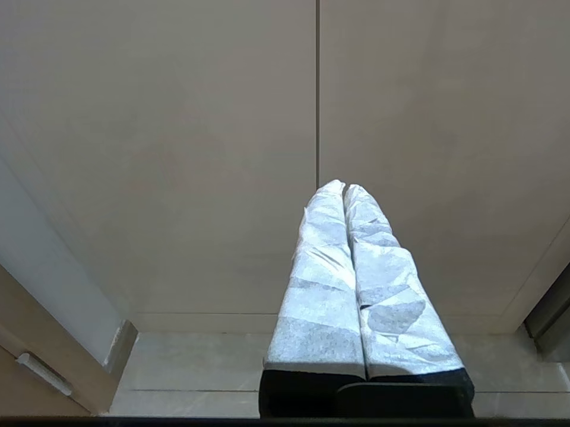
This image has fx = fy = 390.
What's the range from the camera to the spot at pixel column 101, row 305? Use a full sentence.
Measured from the camera, the spot at pixel column 101, row 305 is 0.886 m away.
What's the range from the camera to the spot at pixel column 86, row 134? Use a full sentence.
Measured from the camera, the spot at pixel column 86, row 134 is 0.569 m away.
What's the range from the camera to the spot at pixel column 279, row 24? Use a full sentence.
Measured from the camera, the spot at pixel column 279, row 24 is 0.439 m away.
